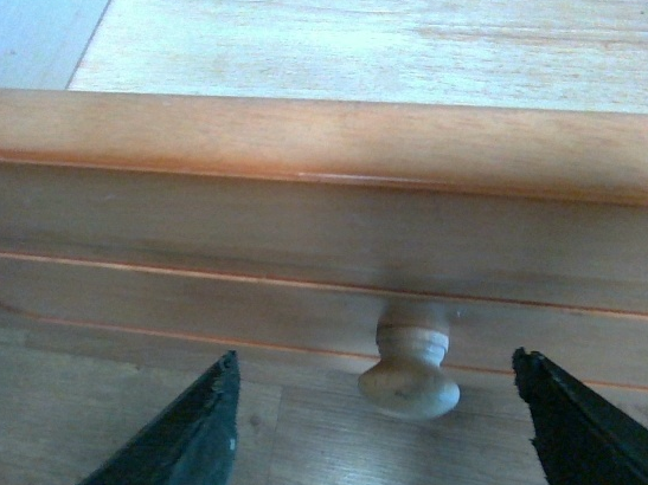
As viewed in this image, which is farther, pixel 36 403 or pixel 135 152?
pixel 36 403

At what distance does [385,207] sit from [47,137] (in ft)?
0.160

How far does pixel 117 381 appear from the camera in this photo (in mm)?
478

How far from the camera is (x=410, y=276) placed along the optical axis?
8.4cm

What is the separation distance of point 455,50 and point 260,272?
6.36 inches

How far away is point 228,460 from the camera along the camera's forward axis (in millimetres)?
90

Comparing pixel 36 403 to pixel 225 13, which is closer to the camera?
pixel 225 13

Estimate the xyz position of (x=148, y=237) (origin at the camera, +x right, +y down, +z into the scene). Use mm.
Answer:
(-32, -1, 86)

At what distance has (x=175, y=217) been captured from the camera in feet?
0.253

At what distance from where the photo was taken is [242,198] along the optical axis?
68mm

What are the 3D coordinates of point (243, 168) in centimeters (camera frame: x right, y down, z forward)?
(-1.0, -1.0, 6.2)

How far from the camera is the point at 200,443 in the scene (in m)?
0.075

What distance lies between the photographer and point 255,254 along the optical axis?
0.282ft

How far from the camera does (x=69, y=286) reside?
0.127 meters

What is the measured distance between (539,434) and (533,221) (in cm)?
5.2

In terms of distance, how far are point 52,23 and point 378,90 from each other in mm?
147
